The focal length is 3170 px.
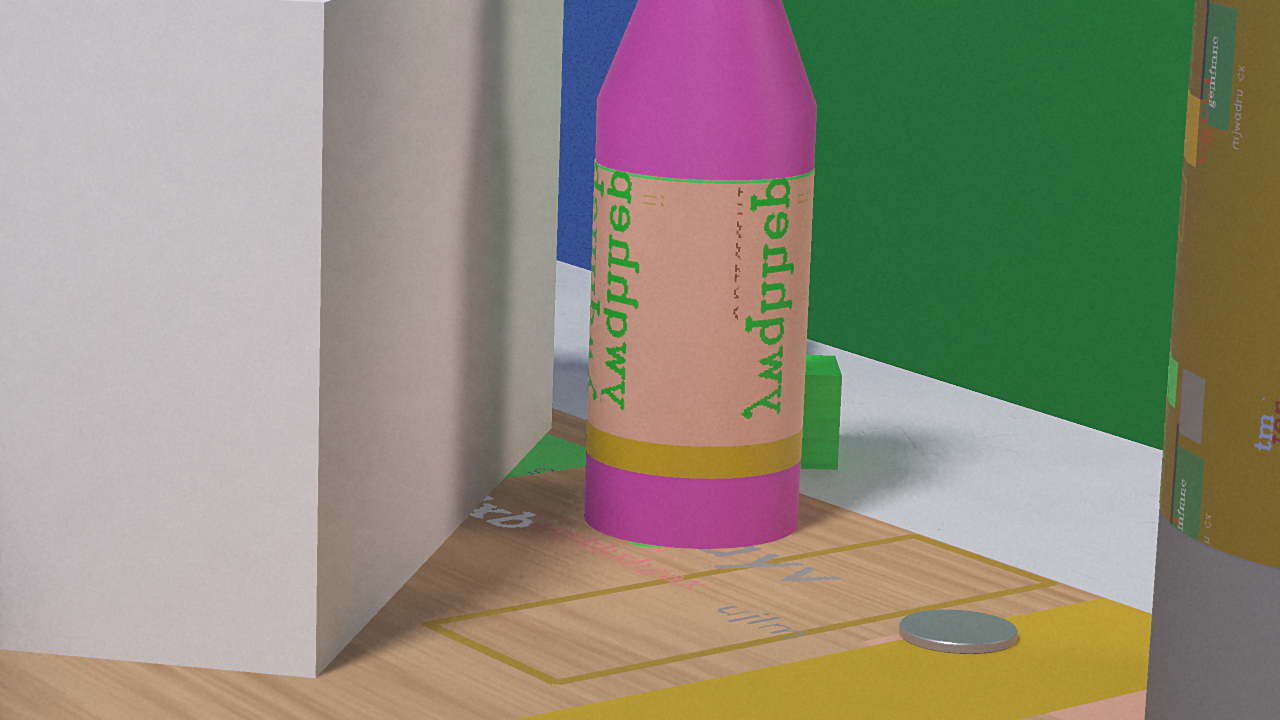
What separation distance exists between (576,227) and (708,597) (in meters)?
3.111

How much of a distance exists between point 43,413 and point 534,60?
0.183m

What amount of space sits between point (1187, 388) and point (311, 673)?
0.532 ft

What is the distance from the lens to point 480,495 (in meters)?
0.684

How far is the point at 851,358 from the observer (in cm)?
84.7

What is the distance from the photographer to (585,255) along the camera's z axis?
3737 mm

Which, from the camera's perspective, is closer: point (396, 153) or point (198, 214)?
point (198, 214)

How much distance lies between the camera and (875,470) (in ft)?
2.387

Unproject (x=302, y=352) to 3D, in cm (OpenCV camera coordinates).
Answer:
(-5.9, -0.1, 55.1)

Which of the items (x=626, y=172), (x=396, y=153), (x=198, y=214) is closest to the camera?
(x=198, y=214)

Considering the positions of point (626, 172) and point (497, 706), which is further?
point (626, 172)

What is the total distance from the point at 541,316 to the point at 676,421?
0.306 feet

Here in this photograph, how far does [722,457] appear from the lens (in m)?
0.651

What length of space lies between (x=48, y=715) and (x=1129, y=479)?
11.30 inches

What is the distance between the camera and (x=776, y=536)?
0.662m

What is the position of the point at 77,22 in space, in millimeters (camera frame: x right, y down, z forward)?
(-97, -58, 546)

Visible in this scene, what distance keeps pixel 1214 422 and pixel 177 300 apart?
180mm

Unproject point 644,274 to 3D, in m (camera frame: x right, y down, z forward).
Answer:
(0.001, -0.017, 0.645)

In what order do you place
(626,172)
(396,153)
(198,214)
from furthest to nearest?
(626,172) > (396,153) > (198,214)

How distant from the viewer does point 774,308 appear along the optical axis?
25.56 inches

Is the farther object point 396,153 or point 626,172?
point 626,172

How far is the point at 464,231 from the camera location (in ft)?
2.137

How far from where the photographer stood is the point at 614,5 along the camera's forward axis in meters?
3.689
